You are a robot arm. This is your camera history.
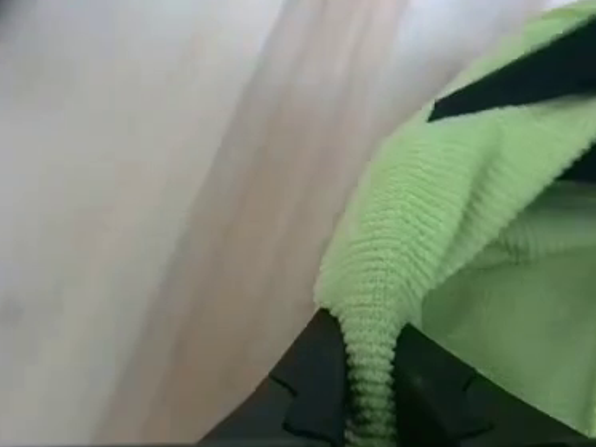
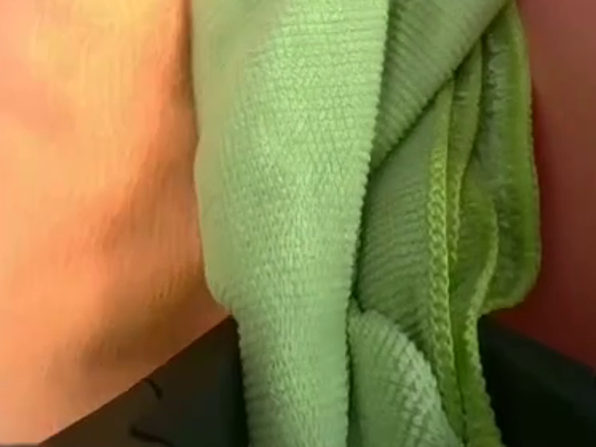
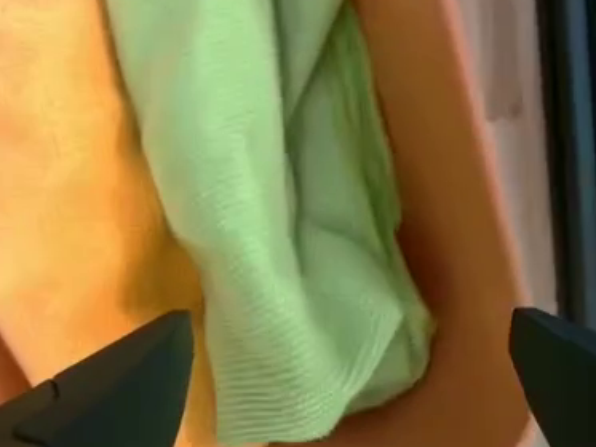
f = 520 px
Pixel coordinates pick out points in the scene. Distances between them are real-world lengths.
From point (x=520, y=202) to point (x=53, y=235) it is 16 cm.
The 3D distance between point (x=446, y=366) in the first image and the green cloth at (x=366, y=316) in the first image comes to 2 cm.
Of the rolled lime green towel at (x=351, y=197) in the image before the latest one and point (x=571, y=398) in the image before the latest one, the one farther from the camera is the rolled lime green towel at (x=351, y=197) in the image before the latest one.
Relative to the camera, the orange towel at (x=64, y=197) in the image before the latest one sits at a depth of 11 cm.
